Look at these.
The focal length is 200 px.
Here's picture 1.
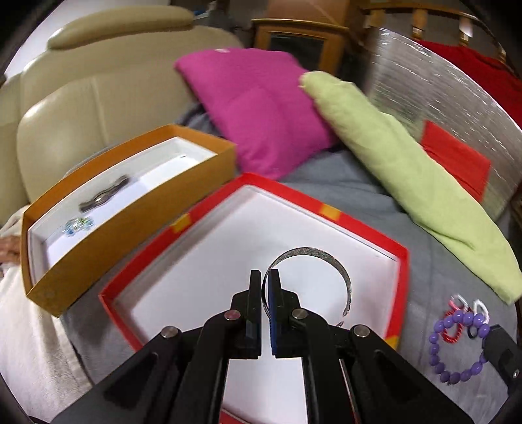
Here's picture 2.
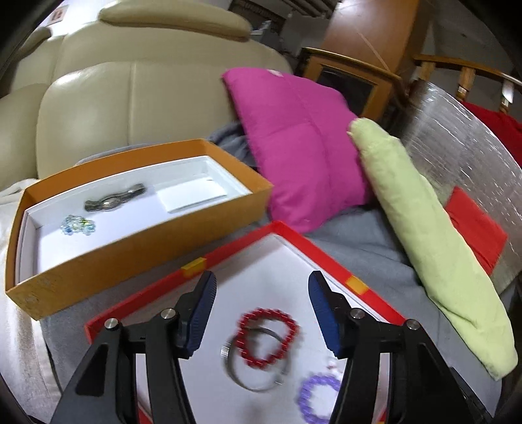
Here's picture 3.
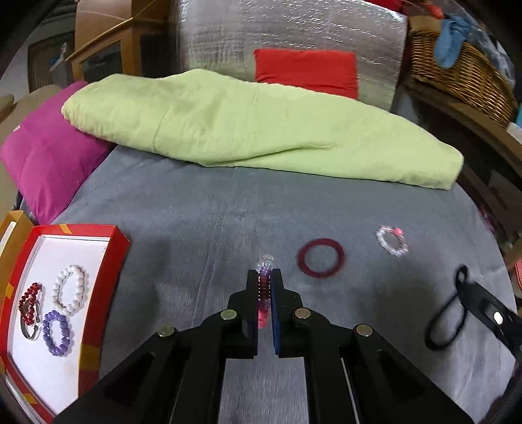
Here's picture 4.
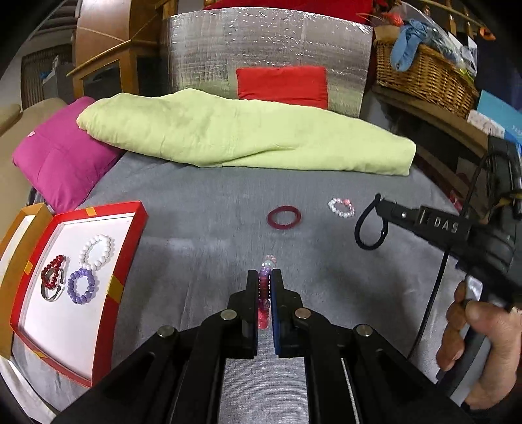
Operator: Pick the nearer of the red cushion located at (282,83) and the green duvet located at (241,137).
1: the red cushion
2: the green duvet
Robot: 2
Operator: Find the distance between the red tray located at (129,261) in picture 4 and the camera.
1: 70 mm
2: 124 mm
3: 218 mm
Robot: 3
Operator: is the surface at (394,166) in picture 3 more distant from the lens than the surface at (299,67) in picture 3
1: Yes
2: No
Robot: 2
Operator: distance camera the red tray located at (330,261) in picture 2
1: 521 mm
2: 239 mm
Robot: 2
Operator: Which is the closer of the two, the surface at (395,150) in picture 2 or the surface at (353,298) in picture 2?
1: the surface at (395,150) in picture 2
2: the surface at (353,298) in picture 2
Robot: 2
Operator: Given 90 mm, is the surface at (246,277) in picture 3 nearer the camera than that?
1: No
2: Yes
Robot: 1
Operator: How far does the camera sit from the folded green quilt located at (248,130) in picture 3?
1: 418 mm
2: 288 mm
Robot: 2
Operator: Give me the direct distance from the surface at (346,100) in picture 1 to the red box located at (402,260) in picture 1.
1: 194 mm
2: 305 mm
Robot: 2
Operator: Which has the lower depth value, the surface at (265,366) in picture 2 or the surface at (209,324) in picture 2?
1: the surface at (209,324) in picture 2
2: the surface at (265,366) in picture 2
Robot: 2
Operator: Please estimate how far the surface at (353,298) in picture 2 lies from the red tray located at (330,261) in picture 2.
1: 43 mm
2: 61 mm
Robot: 2
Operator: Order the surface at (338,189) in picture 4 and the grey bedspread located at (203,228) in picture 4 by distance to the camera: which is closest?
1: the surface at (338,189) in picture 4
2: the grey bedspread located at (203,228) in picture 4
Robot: 2
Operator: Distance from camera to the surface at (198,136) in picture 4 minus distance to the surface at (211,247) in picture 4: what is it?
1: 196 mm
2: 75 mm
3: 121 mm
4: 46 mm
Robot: 3
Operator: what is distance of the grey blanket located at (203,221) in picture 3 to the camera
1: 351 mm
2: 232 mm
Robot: 2
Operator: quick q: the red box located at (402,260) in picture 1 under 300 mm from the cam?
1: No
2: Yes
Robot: 2
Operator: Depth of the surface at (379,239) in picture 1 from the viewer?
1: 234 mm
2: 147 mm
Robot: 1
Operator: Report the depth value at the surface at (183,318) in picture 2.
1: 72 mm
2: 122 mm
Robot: 1
